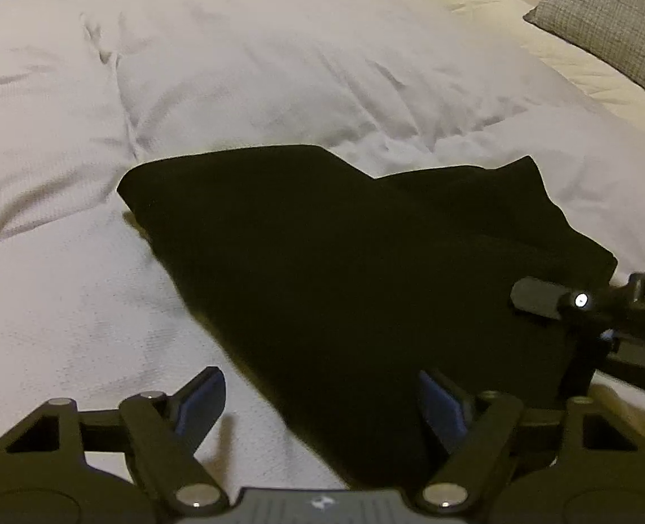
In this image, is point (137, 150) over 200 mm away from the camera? yes
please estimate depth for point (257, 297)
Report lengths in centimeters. Around 17.7 cm.
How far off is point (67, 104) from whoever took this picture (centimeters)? Depth: 32.3 cm.
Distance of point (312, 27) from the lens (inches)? The depth is 17.5 in.
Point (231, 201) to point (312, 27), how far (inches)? Roughly 13.3 in in a straight line.
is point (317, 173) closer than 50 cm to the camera yes
